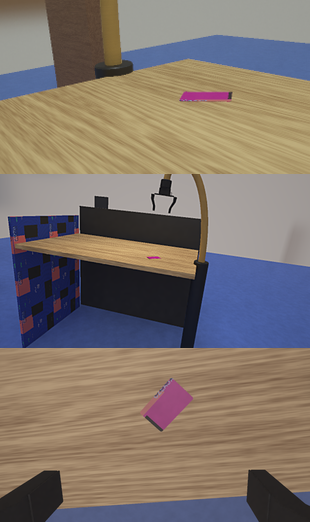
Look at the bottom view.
What is the current distance between the fingertips and the card (centimetres)? No need to be exact.
The distance from the fingertips to the card is 29 cm.
